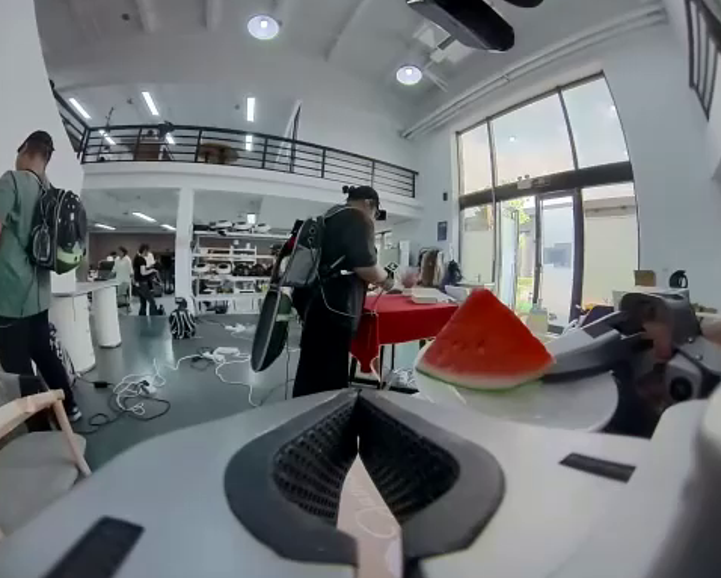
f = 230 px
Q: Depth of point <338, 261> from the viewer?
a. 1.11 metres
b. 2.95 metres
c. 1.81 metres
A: a. 1.11 metres
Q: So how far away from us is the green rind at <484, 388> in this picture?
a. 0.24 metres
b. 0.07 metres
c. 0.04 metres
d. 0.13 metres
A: d. 0.13 metres
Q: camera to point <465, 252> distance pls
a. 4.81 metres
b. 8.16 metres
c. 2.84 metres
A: a. 4.81 metres
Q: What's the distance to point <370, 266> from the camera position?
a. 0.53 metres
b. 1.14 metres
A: b. 1.14 metres
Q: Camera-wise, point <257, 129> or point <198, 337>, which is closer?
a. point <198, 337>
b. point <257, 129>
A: a. point <198, 337>
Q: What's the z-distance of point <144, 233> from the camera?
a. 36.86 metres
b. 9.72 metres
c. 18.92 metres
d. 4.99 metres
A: d. 4.99 metres
